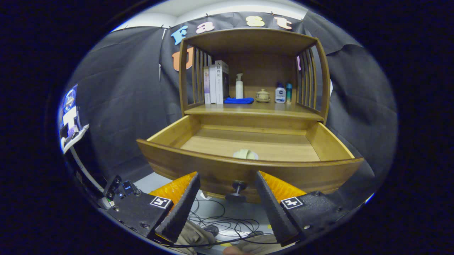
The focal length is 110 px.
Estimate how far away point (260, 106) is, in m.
0.502
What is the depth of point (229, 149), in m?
0.376
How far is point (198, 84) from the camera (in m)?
0.513
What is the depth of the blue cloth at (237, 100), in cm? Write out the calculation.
True size ≈ 15.1 cm
Endpoints: (224, 100), (253, 101)
Size in the image = √((253 - 224)² + (101 - 100)²) = 29 px
Distance from the camera = focal length · true size / size in the image = 110 · 15.1 / 29 = 57.3 cm
